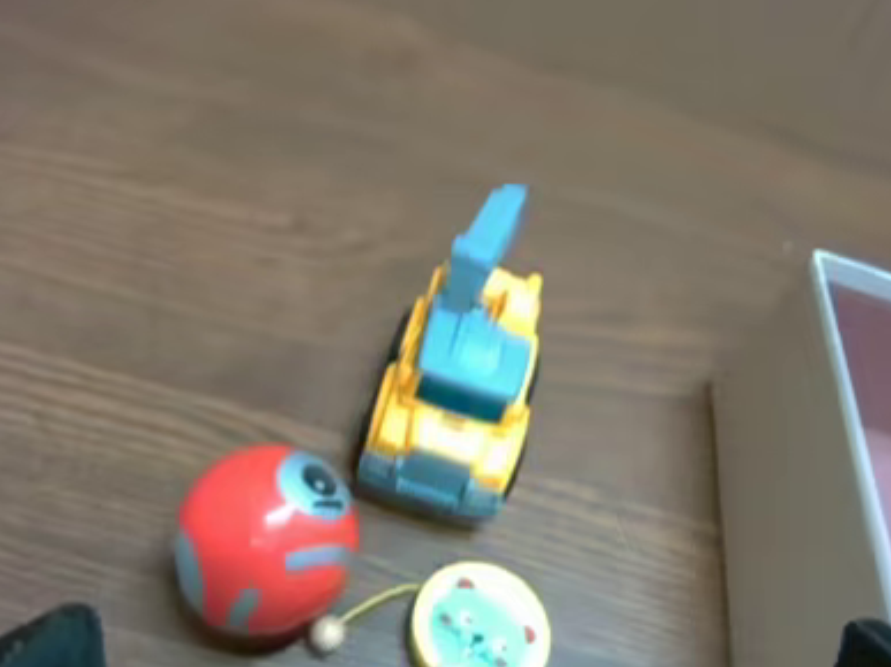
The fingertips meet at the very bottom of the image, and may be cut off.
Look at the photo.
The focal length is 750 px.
1. How far ahead of the fingertips, along the gripper's axis, is the yellow toy truck, in inches? Round it. Just the number.
6
2. Forward distance along the gripper's pointing direction, fingertips to the red ball, in inches? Round it. Just the number.
4
3. Test item: indicate whether the red ball is located left or right of the gripper.
left
4. Relative to my gripper, is the yellow toy truck on the left or the right?
left
